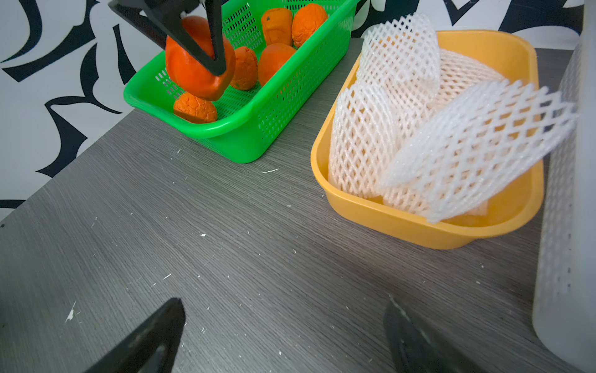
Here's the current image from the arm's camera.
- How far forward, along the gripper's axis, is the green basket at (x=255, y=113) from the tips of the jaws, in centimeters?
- 16.5 cm
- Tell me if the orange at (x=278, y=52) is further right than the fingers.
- No
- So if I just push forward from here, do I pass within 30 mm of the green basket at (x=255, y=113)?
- No
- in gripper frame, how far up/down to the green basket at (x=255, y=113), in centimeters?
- Up: 5.6 cm
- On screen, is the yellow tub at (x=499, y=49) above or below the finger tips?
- Above
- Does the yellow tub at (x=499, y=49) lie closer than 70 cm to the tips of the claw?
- Yes
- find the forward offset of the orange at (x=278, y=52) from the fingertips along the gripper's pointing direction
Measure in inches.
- 11.9 in
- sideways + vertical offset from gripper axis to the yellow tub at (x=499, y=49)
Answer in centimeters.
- Right: 23.1 cm, then up: 11.2 cm
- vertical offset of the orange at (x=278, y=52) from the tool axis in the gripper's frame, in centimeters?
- Up: 11.8 cm
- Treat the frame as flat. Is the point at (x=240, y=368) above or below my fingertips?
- Below
